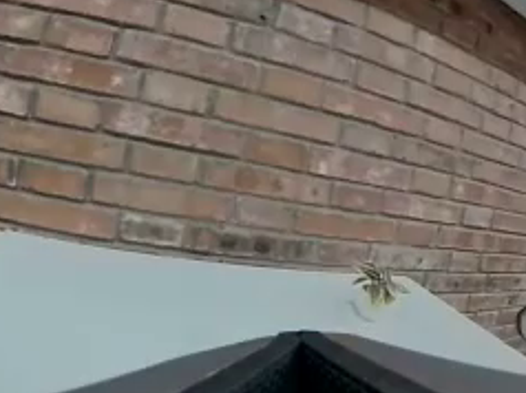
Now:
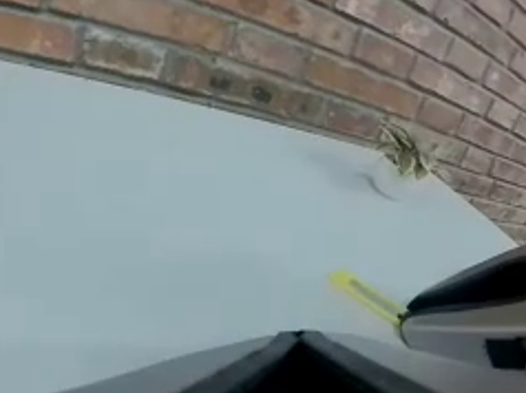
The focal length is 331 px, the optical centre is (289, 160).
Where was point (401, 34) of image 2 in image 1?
[367, 178]
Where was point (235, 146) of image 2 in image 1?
[244, 298]
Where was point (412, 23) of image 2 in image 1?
[375, 168]
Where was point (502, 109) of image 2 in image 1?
[475, 213]
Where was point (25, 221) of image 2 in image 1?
[111, 371]
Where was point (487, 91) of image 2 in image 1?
[456, 203]
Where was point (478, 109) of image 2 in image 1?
[452, 219]
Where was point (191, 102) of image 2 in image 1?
[206, 261]
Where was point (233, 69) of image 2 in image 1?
[237, 232]
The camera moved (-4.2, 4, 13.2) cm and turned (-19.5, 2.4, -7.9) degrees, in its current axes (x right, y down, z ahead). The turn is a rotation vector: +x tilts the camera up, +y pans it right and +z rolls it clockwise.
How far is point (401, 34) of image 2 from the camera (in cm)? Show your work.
In image 1: (367, 178)
Lens distortion: too large to triangulate
Depth: about 49.6 cm
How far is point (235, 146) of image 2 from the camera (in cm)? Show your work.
In image 1: (244, 298)
Lens distortion: too large to triangulate
Depth: about 36.6 cm
